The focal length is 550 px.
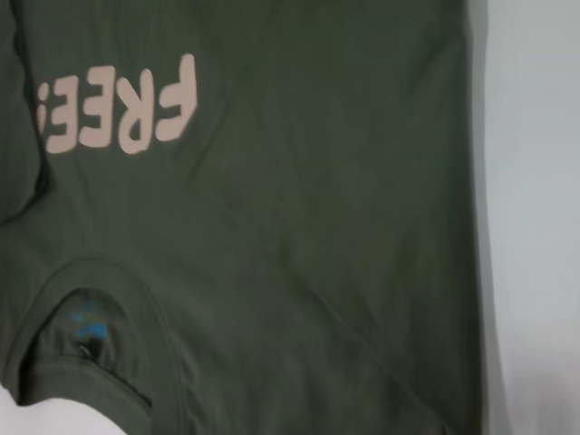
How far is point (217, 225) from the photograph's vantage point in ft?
0.959

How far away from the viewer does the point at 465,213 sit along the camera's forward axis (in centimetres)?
21.2

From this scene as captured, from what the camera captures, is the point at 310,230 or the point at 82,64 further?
the point at 82,64

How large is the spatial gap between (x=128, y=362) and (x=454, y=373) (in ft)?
0.650

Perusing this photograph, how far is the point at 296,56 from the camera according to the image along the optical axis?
0.266 metres

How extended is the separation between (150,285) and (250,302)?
7.6 cm

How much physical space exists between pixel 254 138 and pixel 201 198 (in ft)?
0.154

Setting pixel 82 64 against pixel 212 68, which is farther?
pixel 82 64

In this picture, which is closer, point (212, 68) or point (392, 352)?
point (392, 352)

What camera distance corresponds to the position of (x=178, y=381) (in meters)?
0.300

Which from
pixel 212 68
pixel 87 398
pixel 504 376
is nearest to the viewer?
pixel 504 376

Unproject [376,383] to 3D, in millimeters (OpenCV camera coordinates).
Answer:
(34, 69, 231)

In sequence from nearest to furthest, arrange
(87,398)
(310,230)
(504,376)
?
(504,376)
(310,230)
(87,398)

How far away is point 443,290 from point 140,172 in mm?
199

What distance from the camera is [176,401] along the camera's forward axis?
300 millimetres

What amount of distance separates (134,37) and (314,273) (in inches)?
7.80

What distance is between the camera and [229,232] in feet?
0.939

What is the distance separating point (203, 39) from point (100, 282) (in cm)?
16.2

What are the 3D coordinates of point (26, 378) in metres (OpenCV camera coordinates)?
(-0.189, 0.112, 0.390)

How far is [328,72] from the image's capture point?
25.4cm

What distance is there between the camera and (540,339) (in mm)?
195

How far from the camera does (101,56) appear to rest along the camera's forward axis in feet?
1.195

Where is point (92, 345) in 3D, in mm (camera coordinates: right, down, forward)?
(-127, 79, 347)
